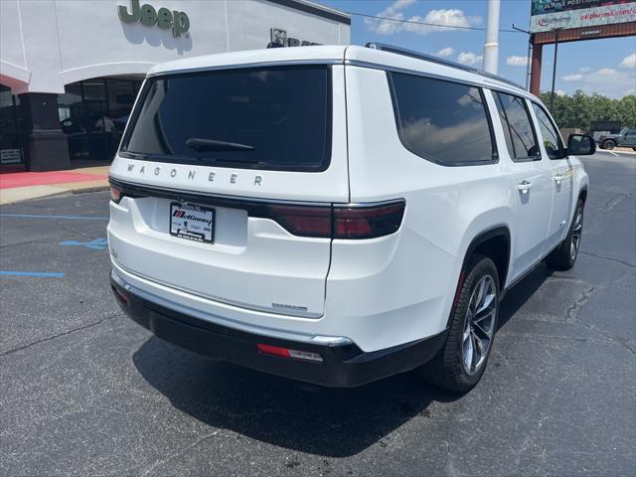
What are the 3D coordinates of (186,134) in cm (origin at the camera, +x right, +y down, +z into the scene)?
(-70, -55, 272)

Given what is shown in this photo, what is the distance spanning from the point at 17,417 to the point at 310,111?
7.94 feet

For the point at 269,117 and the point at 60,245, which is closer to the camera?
the point at 269,117

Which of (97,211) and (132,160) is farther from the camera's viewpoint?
(97,211)

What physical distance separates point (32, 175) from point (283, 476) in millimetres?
15840

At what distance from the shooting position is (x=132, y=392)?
10.6 ft

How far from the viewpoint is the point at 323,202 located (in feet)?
7.10

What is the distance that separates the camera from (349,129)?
2.21 m

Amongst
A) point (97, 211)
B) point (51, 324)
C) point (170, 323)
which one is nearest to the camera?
point (170, 323)

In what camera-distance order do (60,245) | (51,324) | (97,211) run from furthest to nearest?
(97,211)
(60,245)
(51,324)

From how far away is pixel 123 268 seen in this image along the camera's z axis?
3.06m

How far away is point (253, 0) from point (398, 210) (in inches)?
822

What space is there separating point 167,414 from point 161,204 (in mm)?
1230

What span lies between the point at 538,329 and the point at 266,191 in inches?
120

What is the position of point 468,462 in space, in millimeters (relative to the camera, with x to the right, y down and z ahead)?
(761, 1132, 2594)

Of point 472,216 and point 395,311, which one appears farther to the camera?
point 472,216

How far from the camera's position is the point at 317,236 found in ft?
7.23

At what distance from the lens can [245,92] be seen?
100 inches

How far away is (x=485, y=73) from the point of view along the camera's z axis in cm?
377

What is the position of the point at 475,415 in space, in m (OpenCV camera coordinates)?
(0.92, 1.04, 3.01)

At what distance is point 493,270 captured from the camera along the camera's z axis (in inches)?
130

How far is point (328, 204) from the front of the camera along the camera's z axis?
2.16 metres

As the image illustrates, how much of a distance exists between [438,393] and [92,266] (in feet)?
14.0
